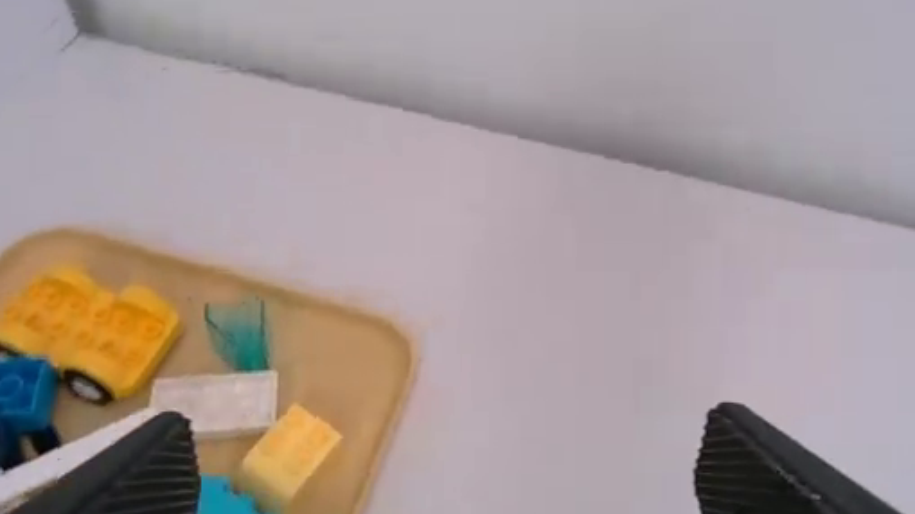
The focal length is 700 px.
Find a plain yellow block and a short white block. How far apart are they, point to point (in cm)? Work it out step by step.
Plain yellow block: at (290, 457), depth ≈ 33.8 cm
Short white block: at (218, 403), depth ≈ 36.4 cm
Offset across the image ≈ 4.7 cm
Depth offset = 36.4 − 33.8 = 2.6 cm
Distance = √(offset across the image² + depth offset²) = √(4.7² + 2.6²) = 5.4 cm
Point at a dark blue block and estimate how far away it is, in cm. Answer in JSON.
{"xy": [11, 390], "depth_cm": 35.1}
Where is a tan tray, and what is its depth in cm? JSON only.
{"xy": [374, 367], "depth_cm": 39.9}
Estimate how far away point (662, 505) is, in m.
0.351
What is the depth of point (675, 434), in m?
0.379
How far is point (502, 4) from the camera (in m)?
0.500
